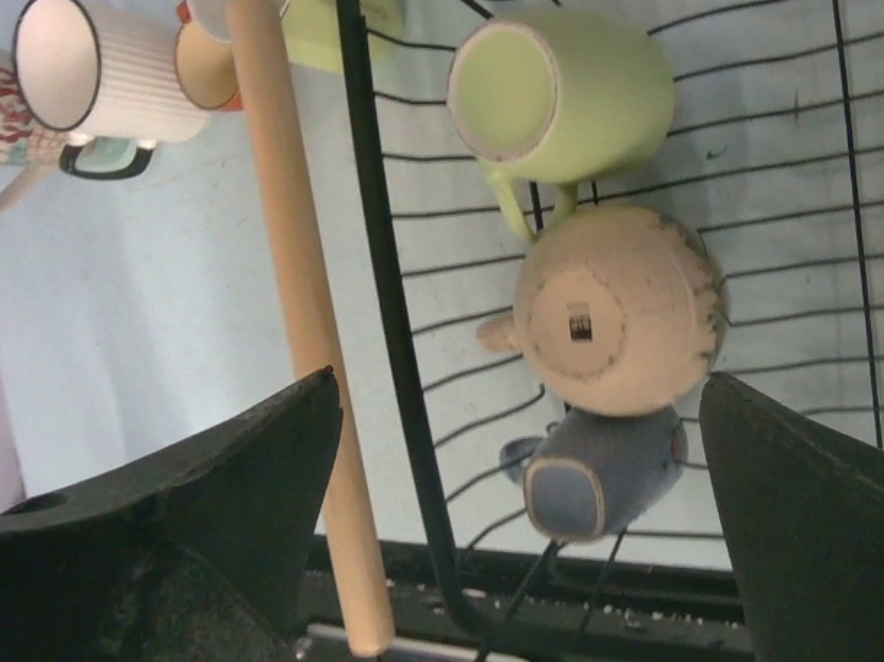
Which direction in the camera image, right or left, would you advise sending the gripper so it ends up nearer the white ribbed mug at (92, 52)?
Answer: left
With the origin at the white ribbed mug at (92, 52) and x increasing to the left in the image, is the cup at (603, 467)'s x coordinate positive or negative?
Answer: negative
